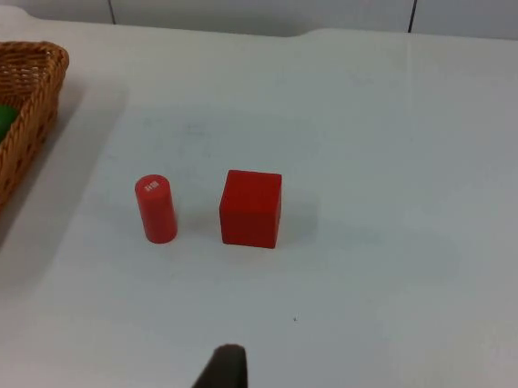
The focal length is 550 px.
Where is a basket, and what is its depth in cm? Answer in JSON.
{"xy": [22, 73], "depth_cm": 60.2}
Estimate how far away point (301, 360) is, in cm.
42.2
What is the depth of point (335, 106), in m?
0.629
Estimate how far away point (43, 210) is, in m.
0.524
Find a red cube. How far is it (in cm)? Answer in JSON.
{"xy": [250, 197], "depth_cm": 46.4}
